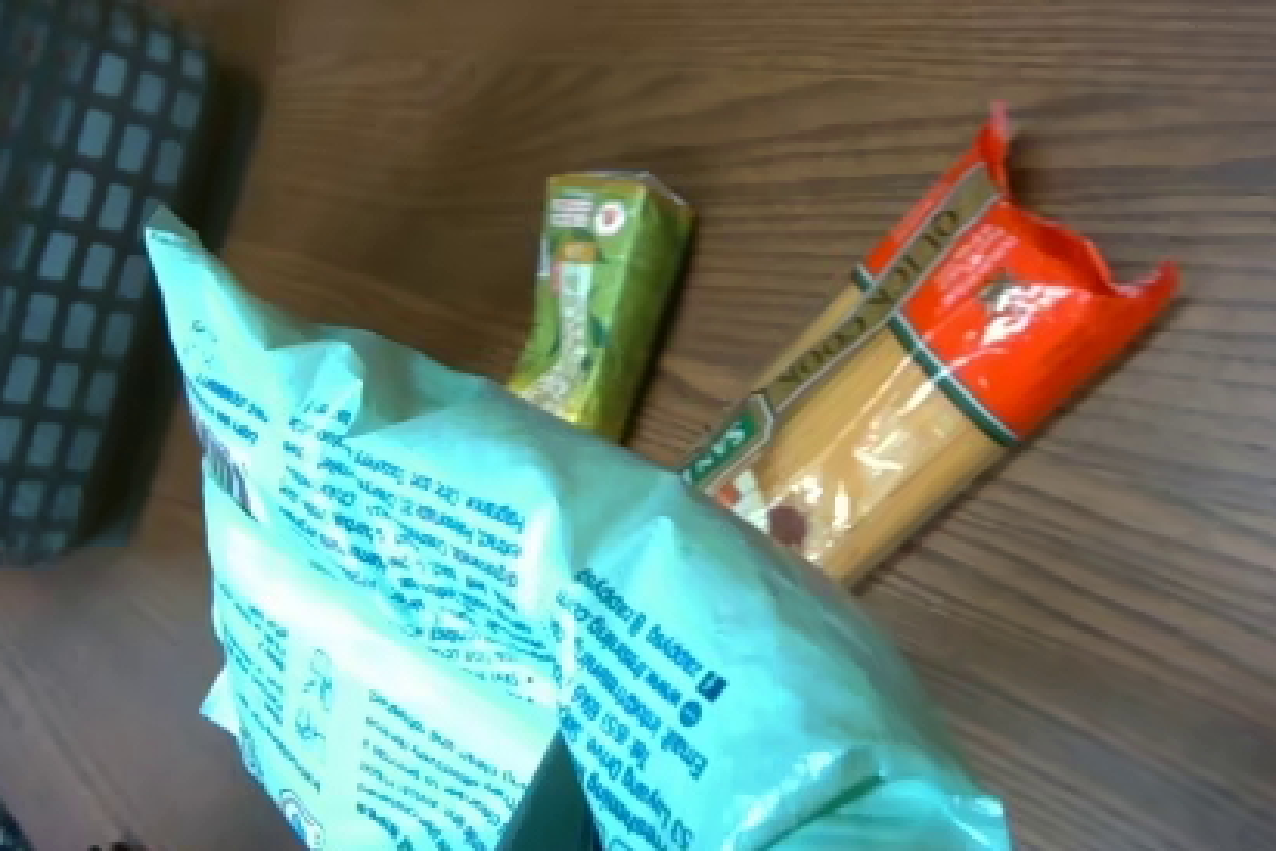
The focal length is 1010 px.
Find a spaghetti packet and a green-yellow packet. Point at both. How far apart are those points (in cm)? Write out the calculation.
Spaghetti packet: pixel (979, 315), depth ≈ 29.5 cm
Green-yellow packet: pixel (616, 222), depth ≈ 39.3 cm
Difference across the image ≈ 12.0 cm
Depth difference = 39.3 - 29.5 = 9.8 cm
Distance = √(difference across the image² + depth difference²) = √(12.0² + 9.8²) = 15.5 cm
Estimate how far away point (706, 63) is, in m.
0.43
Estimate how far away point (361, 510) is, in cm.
11.1
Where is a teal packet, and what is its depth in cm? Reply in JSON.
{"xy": [492, 594], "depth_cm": 9.9}
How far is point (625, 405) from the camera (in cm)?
40.1
